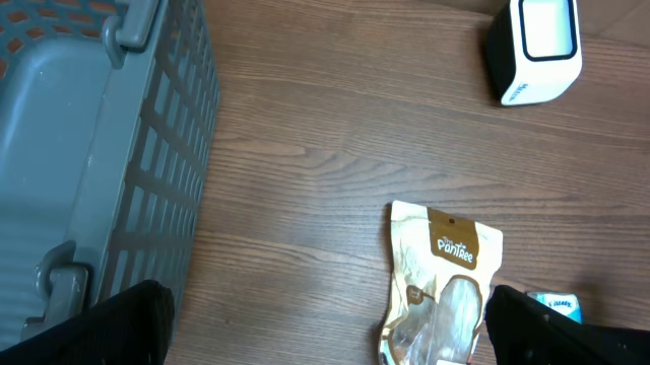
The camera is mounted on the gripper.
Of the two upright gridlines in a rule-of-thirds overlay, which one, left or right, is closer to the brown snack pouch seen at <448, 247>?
Right

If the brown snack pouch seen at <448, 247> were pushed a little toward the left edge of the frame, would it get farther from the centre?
No

